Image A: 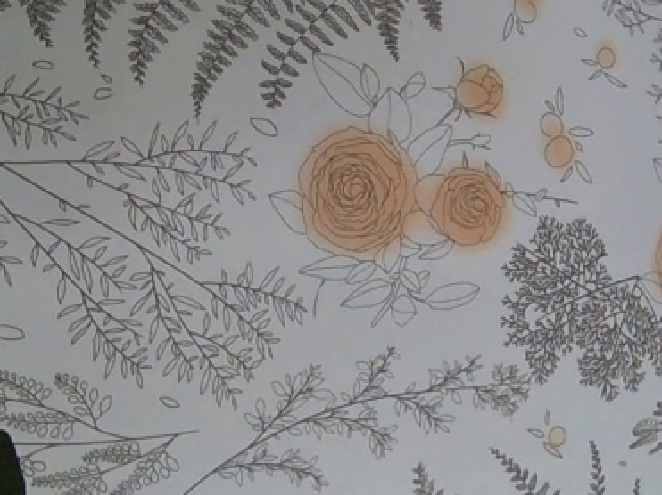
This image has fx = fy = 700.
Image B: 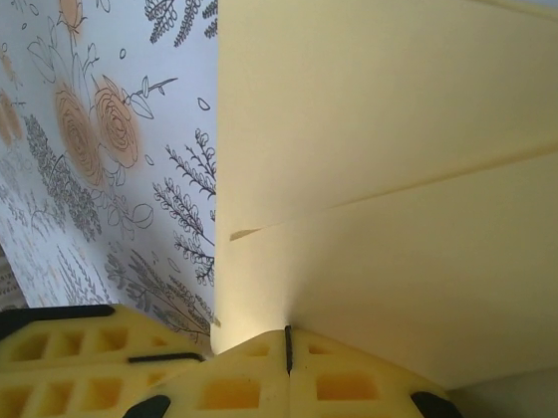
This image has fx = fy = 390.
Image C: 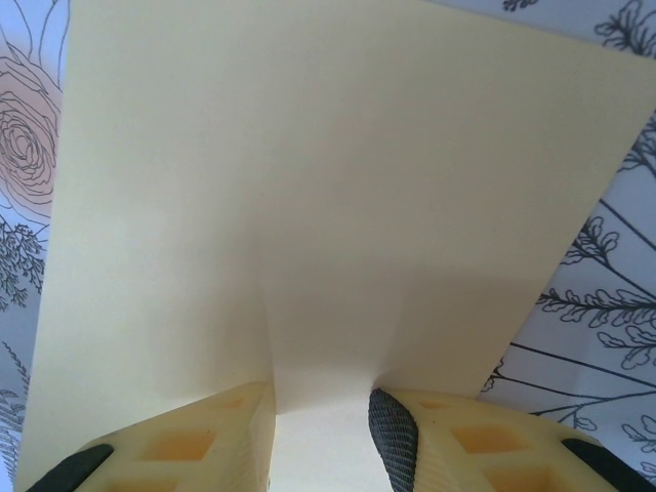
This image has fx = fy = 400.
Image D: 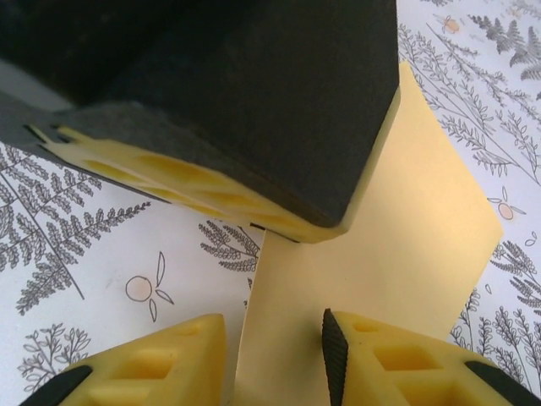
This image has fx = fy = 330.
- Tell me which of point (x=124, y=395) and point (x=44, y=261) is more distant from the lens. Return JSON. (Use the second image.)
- {"answer": "point (x=44, y=261)"}
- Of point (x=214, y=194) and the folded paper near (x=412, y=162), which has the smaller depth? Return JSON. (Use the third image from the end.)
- {"answer": "folded paper near (x=412, y=162)"}
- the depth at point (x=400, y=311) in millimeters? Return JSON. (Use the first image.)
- {"answer_mm": 227}
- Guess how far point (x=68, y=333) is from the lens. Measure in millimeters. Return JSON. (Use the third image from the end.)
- {"answer_mm": 128}
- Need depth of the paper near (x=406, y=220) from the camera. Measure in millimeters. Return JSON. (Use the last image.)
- {"answer_mm": 129}
